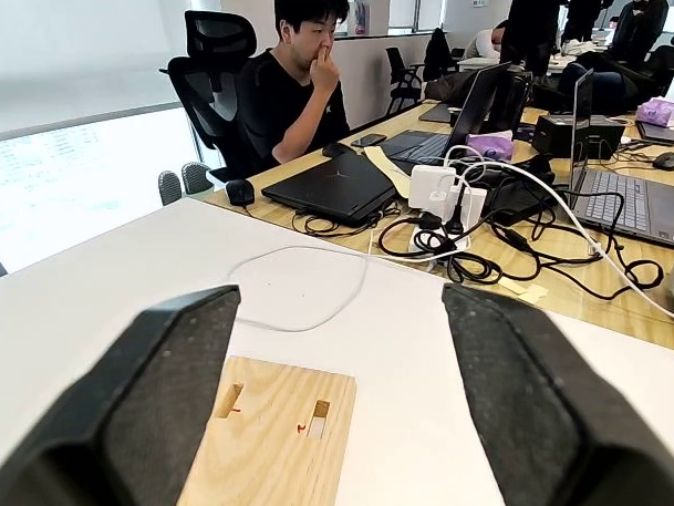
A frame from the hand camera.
How much more distant from the viewpoint is the seat board at column 270, row 453 than point column 500, row 472, in inches? Round it. Say it as you would aloud.
Eight inches.
How much more distant from the viewpoint is point column 90, row 262 than point column 288, row 385, in inches? Round it. Say it as you would aloud.
Eight inches.
How much more distant from the viewpoint is point column 287, row 247 than point column 636, row 373, in inches? Round it. Say it as you would aloud.
Eight inches.
Please report the distance between the lens and point column 671, row 227. Use inches. Round it. Say it as you would aloud.
Twenty inches.
Let me check the distance from the seat board at column 270, row 453 to point column 287, row 247. Use inches. Round it. Say it as you would aloud.
Twelve inches.
Tell me the distance between the camera and point column 353, row 254. Use inches. Round it. Say it as you would aloud.
Nineteen inches.
